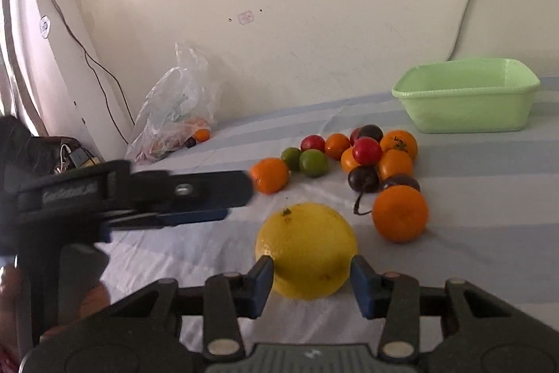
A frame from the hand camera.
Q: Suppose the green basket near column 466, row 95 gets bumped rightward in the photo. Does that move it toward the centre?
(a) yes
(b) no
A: b
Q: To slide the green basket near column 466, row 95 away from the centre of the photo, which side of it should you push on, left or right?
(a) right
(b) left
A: b
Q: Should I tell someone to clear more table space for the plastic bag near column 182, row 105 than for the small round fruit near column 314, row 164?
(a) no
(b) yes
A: b
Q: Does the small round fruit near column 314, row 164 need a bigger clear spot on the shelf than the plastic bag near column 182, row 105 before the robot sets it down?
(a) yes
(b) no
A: b
